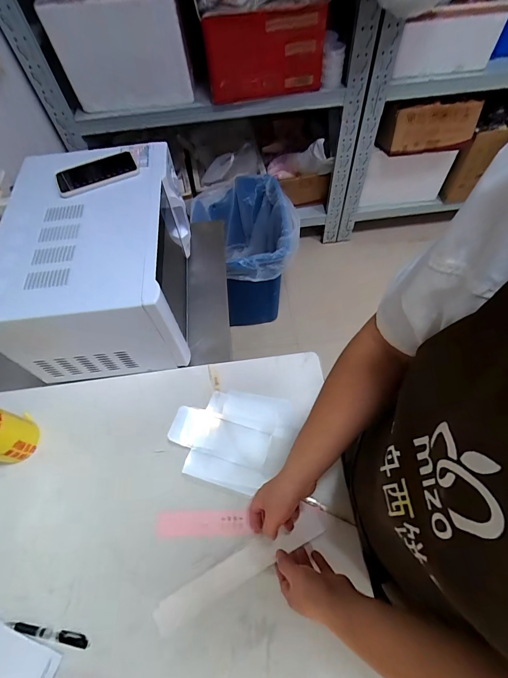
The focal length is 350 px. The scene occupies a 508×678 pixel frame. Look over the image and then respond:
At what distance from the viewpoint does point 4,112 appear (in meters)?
1.155

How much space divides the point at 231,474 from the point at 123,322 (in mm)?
337

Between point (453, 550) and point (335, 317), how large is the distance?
195.2cm

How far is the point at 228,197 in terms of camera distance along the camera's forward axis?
155.8 cm

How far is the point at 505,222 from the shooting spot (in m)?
0.232

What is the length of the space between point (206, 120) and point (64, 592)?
1.508m

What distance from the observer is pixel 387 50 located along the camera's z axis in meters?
1.193

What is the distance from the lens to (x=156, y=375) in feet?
2.490

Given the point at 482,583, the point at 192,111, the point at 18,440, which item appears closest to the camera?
the point at 482,583

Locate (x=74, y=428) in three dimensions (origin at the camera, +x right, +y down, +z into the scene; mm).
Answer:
(-357, 178, 687)

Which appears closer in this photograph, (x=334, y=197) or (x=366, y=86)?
(x=366, y=86)

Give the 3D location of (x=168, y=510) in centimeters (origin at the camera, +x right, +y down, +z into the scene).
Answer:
(-15.3, 30.7, 61.8)

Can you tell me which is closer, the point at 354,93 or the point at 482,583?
the point at 482,583

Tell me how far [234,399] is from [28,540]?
1.467 ft

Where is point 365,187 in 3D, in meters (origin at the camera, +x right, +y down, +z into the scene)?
(0.551, -0.747, 1.701)

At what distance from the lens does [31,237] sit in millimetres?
657

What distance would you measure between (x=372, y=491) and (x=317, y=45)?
135.3 cm

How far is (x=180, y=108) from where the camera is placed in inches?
49.37

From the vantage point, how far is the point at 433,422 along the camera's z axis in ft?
1.021

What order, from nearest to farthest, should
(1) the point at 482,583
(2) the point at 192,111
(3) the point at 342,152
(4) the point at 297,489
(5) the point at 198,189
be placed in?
1. (1) the point at 482,583
2. (4) the point at 297,489
3. (2) the point at 192,111
4. (3) the point at 342,152
5. (5) the point at 198,189

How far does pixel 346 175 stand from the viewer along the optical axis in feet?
5.268

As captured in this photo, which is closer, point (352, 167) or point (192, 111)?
point (192, 111)

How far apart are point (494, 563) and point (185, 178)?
172.4 cm
